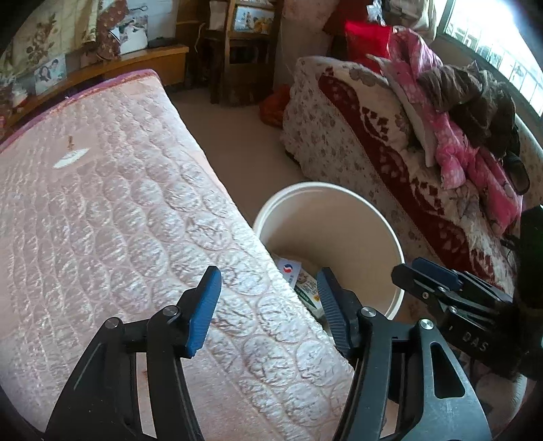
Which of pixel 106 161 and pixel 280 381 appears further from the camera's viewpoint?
pixel 106 161

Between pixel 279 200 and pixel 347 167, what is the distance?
0.43 m

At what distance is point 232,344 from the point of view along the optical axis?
12.7 centimetres

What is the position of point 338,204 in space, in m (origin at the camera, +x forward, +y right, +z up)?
(0.378, 0.132, 0.034)

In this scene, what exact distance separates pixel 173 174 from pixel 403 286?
24.5 cm

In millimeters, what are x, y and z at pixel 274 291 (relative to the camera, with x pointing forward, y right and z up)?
(156, 4, -54)

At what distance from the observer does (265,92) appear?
122.3 cm

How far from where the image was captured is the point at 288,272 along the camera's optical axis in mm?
413

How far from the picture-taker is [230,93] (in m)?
1.11

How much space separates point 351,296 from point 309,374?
8.2 centimetres

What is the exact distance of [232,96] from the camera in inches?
44.68

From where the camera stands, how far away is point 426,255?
454 mm

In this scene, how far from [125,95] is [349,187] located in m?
0.71

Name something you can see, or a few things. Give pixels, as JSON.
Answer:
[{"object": "small white scrap", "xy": [71, 159]}]

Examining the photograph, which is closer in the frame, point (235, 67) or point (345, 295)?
point (345, 295)

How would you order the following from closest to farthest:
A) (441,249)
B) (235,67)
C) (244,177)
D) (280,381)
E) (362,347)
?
(362,347) < (280,381) < (441,249) < (244,177) < (235,67)

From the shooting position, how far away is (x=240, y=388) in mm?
108

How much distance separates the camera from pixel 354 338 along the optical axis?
2.62 inches
